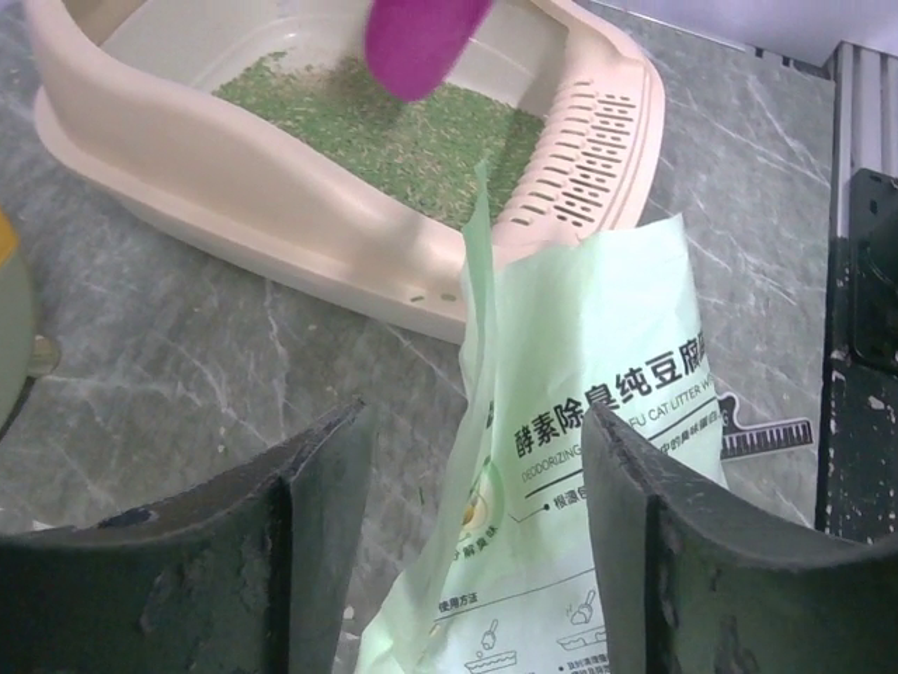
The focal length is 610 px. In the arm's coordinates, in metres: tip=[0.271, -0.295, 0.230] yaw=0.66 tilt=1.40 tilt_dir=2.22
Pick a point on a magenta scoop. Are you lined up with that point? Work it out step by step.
Magenta scoop: pixel (418, 34)
Going straight down, the gripper lands at: (453, 524)
Gap right in the picture ≈ -0.036 m
Gap up in the picture ≈ 0.266 m
Picture right, in the arm's axes = (cos(yaw), sin(yaw)) = (cos(0.66), sin(0.66)) = (0.790, 0.613)
Picture up, in the arm's axes = (-sin(yaw), cos(yaw)) = (-0.613, 0.790)
Move = gap right × picture right + gap up × picture up = -0.036 × (0.790, 0.613) + 0.266 × (-0.613, 0.790) = (-0.191, 0.188) m
New position = tip + move = (0.271, -0.295) + (-0.191, 0.188) = (0.080, -0.107) m
Length of the move = √((-0.191)² + 0.188²) = 0.268 m
Lined up (within 0.02 m)? 0.268 ≥ 0.02, so no
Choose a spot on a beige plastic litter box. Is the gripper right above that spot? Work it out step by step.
Beige plastic litter box: pixel (204, 169)
Going straight down, the gripper lands at: (453, 524)
Gap right in the picture ≈ -0.137 m
Gap up in the picture ≈ 0.167 m
Picture right, in the arm's axes = (cos(yaw), sin(yaw)) = (cos(0.66), sin(0.66)) = (0.790, 0.613)
Picture up, in the arm's axes = (-sin(yaw), cos(yaw)) = (-0.613, 0.790)
Move = gap right × picture right + gap up × picture up = -0.137 × (0.790, 0.613) + 0.167 × (-0.613, 0.790) = (-0.211, 0.048) m
New position = tip + move = (0.271, -0.295) + (-0.211, 0.048) = (0.060, -0.247) m
Length of the move = √((-0.211)² + 0.048²) = 0.216 m
Lined up (within 0.02 m)? 0.216 ≥ 0.02, so no
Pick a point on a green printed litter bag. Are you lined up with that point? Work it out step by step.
Green printed litter bag: pixel (584, 330)
Going straight down, the gripper lands at: (453, 524)
Gap right in the picture ≈ 0.044 m
Gap up in the picture ≈ 0.060 m
Picture right, in the arm's axes = (cos(yaw), sin(yaw)) = (cos(0.66), sin(0.66)) = (0.790, 0.613)
Picture up, in the arm's axes = (-sin(yaw), cos(yaw)) = (-0.613, 0.790)
Move = gap right × picture right + gap up × picture up = 0.044 × (0.790, 0.613) + 0.060 × (-0.613, 0.790) = (-0.002, 0.074) m
New position = tip + move = (0.271, -0.295) + (-0.002, 0.074) = (0.269, -0.221) m
Length of the move = √((-0.002)² + 0.074²) = 0.074 m
Lined up (within 0.02 m)? 0.074 ≥ 0.02, so no
